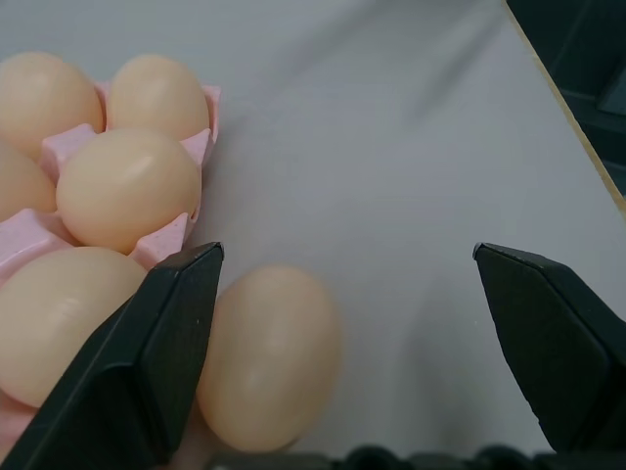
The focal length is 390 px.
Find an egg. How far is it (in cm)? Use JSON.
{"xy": [272, 361], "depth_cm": 8.0}
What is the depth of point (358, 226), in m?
0.135
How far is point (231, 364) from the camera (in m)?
0.082
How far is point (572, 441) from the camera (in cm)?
6.5
